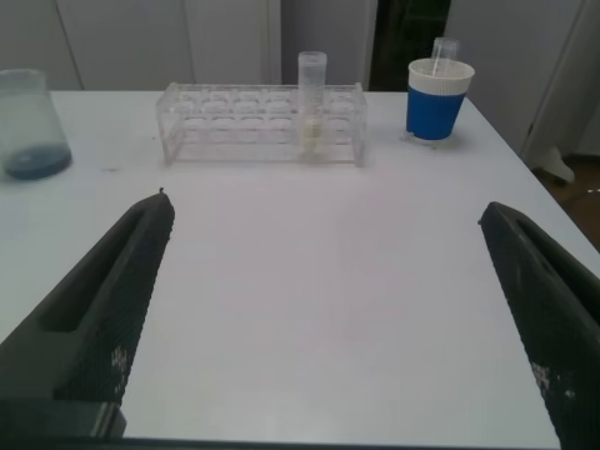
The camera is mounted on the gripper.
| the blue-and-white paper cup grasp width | 0.062 m. |
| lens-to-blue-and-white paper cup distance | 0.480 m. |
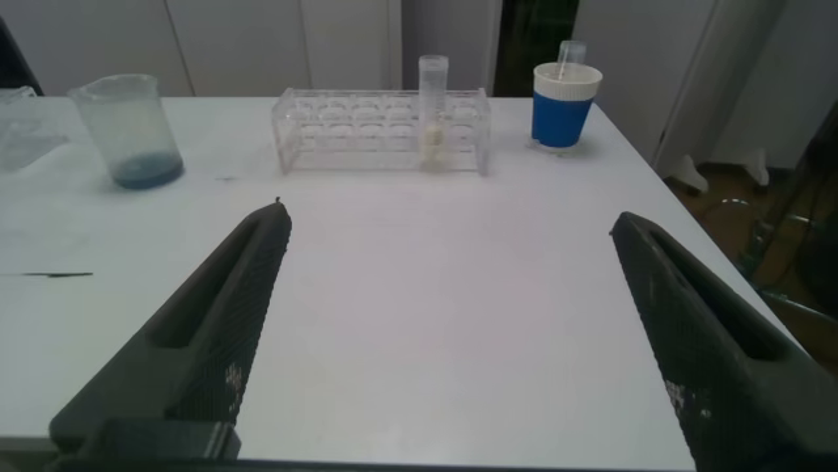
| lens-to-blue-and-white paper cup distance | 0.481 m. |
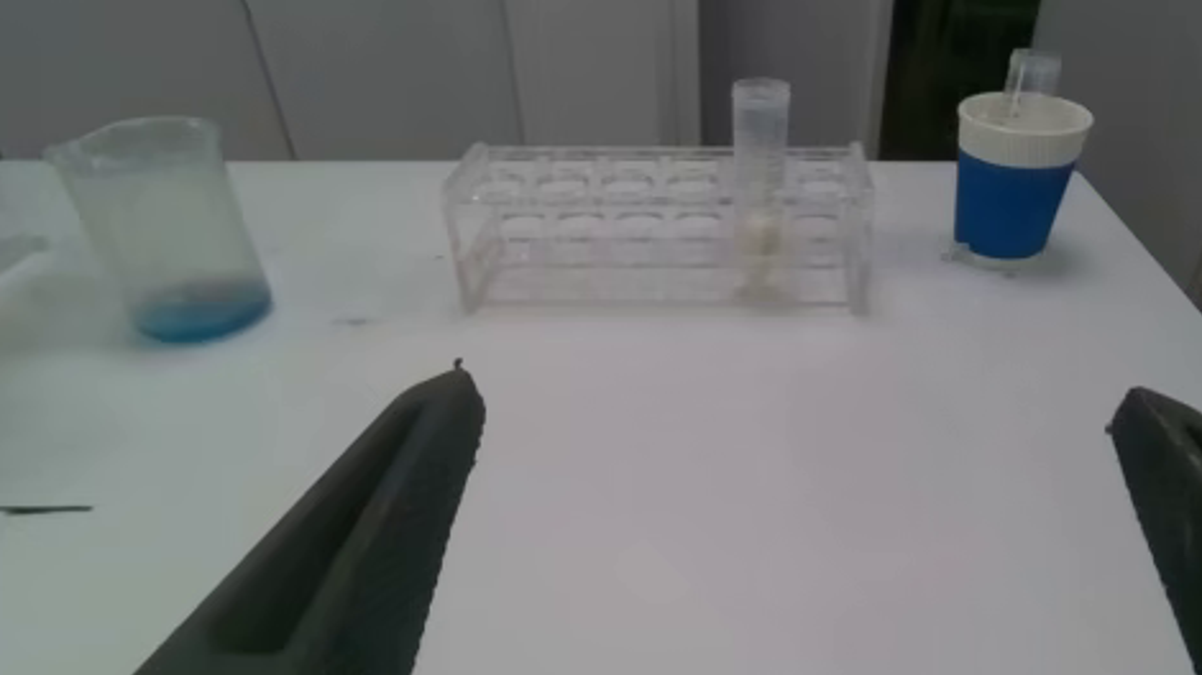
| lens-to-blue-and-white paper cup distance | 0.477 m. |
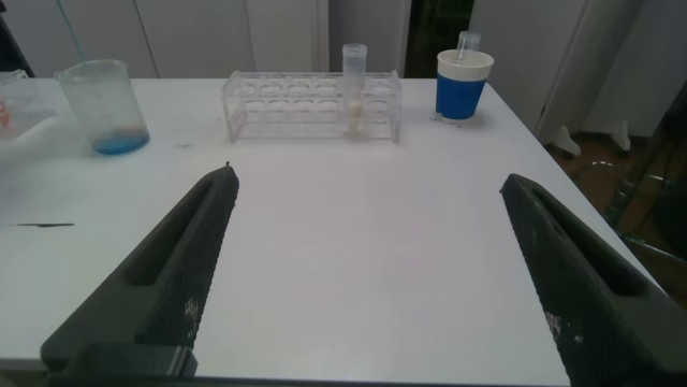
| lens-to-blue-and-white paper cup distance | 0.481 m. |
